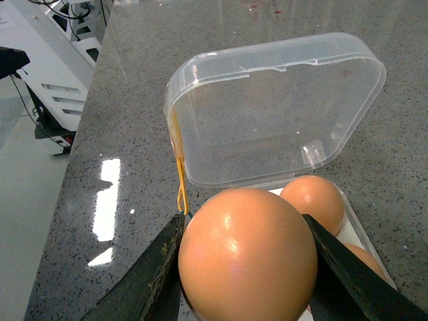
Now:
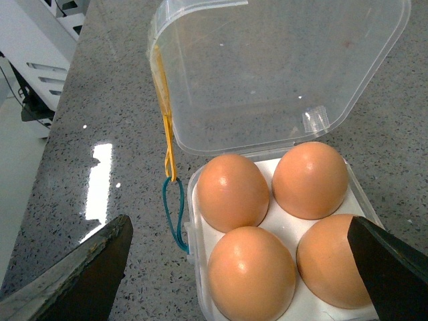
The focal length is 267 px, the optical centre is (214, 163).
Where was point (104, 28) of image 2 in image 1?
[118, 59]
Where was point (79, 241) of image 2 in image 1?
[97, 265]
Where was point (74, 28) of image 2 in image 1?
[87, 51]
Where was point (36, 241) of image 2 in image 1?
[58, 265]
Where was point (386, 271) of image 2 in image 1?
on the gripper
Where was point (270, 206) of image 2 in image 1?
hidden
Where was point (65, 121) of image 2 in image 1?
[83, 149]
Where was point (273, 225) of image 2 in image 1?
hidden
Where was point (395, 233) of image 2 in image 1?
[390, 259]
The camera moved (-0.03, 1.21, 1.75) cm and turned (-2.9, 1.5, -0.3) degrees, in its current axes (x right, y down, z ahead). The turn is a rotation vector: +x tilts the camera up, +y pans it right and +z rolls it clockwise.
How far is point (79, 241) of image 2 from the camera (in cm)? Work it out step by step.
In image 1: (97, 265)
Lens distortion: small
Without the rotation = (97, 265) rotated by (2.9, -1.5, 0.3) degrees = (90, 250)
Shift in x = 90 − 79 = 11 px
Pixels from centre = 90 − 214 = -124 px
Depth = (focal length × move right − pixels from centre × move ahead) ÷ shift = (267 × (-0.03) − (-124) × 1.75) ÷ 11 = (-8.01 − (-217)) ÷ 11 = 208.99 ÷ 11 = 19.0 cm
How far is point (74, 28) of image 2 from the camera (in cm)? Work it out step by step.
In image 1: (87, 51)
Lens distortion: small
Without the rotation = (87, 51) rotated by (2.9, -1.5, 0.3) degrees = (76, 32)
Shift in y = 32 − 28 = 4 px, too small to triangulate
Depth ≈ 114.4 cm
